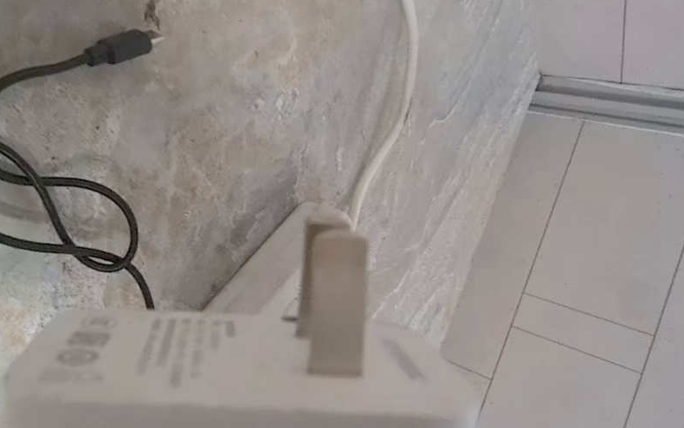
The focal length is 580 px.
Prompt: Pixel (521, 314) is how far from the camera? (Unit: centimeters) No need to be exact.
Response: 68

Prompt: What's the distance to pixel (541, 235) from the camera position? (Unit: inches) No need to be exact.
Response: 27

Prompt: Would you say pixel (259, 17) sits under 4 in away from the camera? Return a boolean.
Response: false

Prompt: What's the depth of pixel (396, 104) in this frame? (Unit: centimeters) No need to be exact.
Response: 39

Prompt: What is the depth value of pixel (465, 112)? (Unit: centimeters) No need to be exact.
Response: 51

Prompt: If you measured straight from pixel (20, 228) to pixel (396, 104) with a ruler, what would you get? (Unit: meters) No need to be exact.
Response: 0.26

